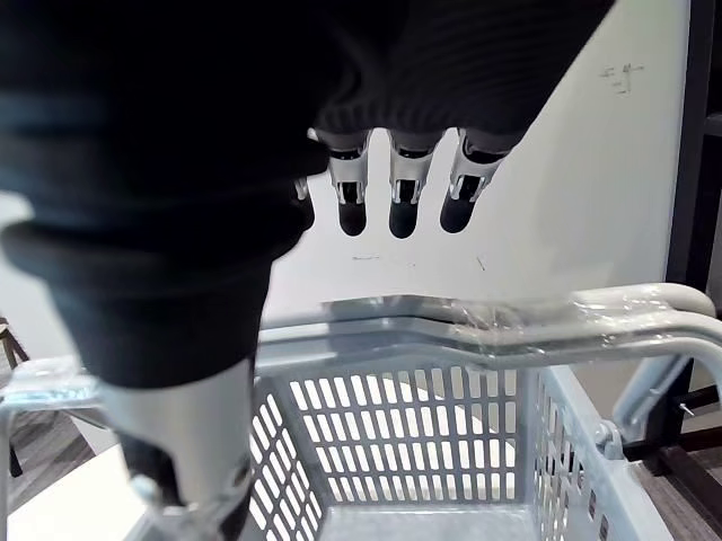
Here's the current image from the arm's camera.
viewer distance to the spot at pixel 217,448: 2.9in
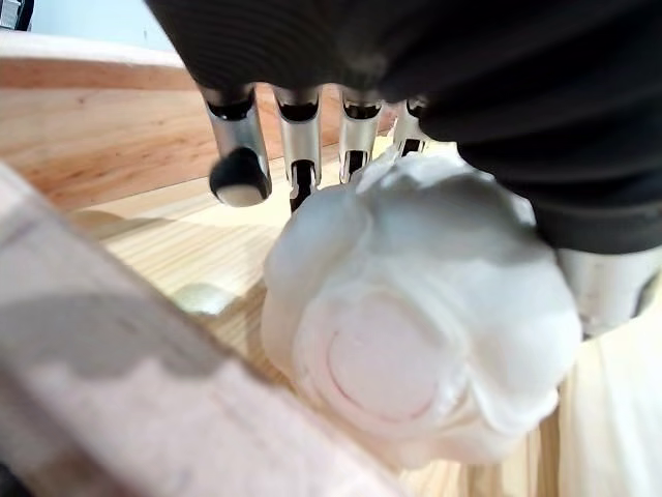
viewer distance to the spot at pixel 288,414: 2.8in
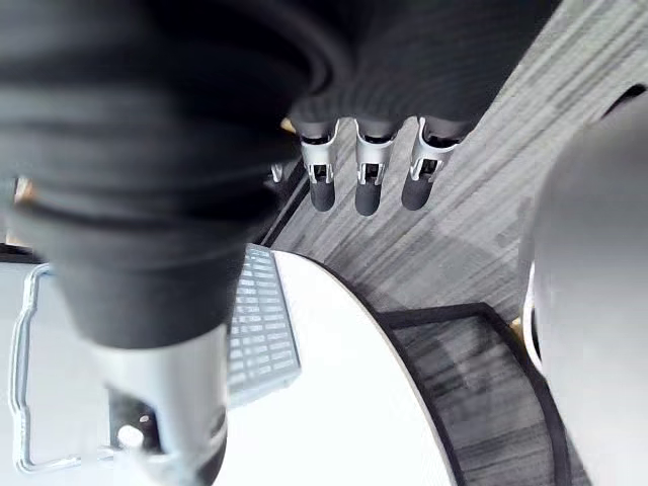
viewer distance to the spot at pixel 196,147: 1.9in
